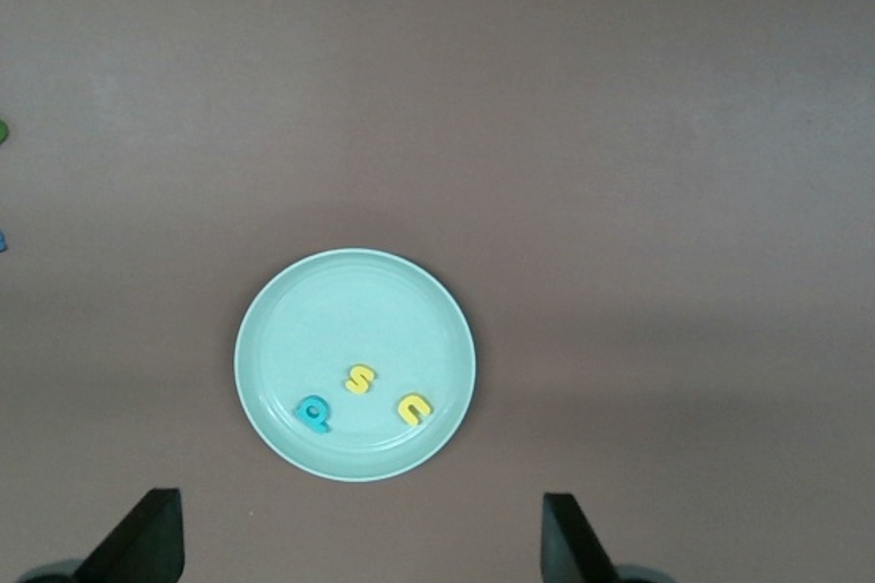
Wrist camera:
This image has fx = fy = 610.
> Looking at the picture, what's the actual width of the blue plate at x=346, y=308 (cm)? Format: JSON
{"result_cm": 19.8}
